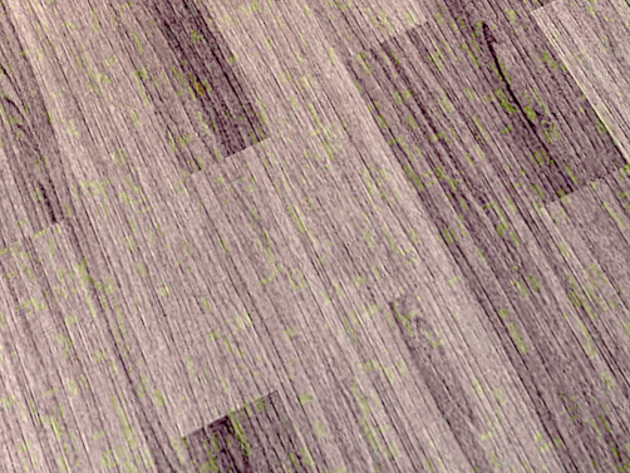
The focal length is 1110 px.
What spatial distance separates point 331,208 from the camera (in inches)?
52.6

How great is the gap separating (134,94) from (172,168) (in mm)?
119

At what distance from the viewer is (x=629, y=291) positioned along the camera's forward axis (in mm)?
1254

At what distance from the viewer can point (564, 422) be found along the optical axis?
122 centimetres

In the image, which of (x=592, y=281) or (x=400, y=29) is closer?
(x=592, y=281)

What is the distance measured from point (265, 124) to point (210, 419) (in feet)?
1.19

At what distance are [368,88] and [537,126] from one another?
215 mm

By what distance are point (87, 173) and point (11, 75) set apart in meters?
0.18

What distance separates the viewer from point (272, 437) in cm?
126

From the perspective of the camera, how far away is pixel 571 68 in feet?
4.43

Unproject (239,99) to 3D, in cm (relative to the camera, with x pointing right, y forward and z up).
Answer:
(-10, 140, 17)

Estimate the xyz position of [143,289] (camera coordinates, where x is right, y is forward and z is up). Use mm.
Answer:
(-202, 1335, -61)

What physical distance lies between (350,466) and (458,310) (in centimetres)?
21

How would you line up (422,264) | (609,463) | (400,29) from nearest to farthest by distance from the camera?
(609,463) < (422,264) < (400,29)

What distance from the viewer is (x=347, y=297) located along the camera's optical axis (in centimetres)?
130

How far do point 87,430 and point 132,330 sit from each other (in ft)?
0.40

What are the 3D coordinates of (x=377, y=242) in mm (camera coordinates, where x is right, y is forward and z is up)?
(73, 1313, -7)

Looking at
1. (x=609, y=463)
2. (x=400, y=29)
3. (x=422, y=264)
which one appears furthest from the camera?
(x=400, y=29)

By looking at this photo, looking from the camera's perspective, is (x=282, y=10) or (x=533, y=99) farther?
(x=282, y=10)

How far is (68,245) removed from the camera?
1367mm

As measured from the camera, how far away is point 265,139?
1376 millimetres

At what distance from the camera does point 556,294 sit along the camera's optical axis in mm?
1264

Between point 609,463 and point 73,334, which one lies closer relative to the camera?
point 609,463
